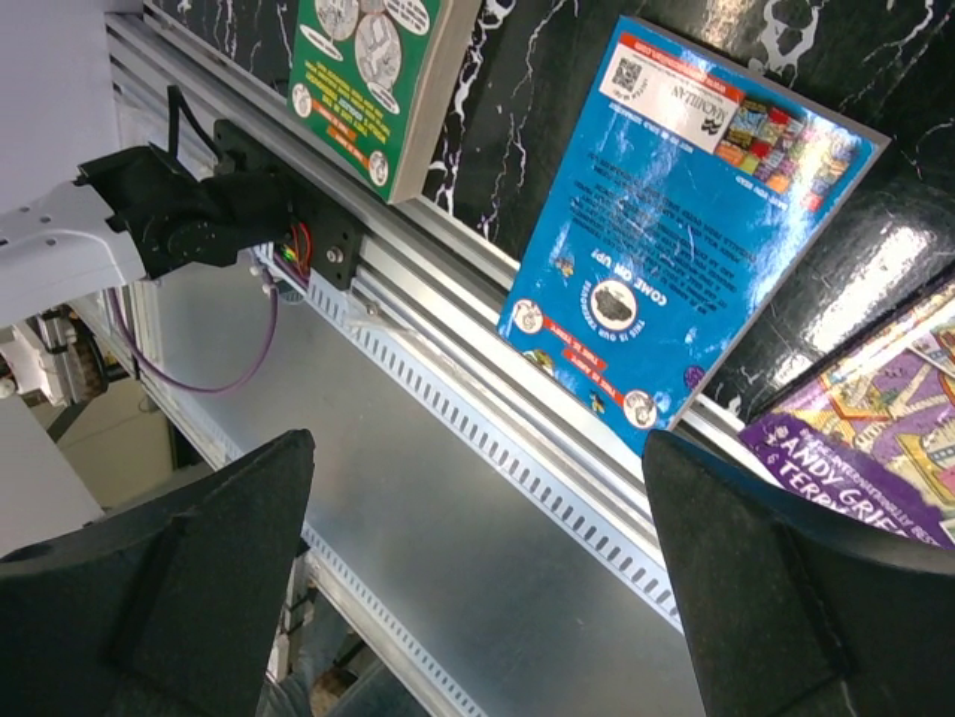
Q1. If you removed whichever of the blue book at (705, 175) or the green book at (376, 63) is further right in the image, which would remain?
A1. the green book

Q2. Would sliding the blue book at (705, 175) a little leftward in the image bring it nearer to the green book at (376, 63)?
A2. yes

